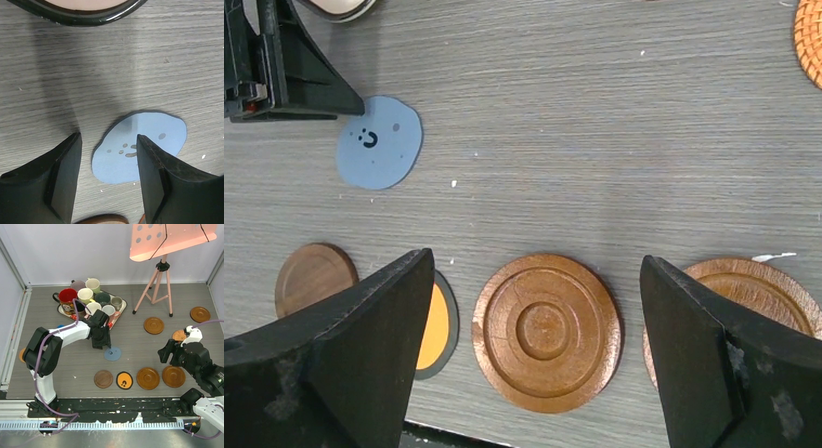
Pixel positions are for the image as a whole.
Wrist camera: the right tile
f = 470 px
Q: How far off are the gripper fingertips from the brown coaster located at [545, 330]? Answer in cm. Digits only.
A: 19.4
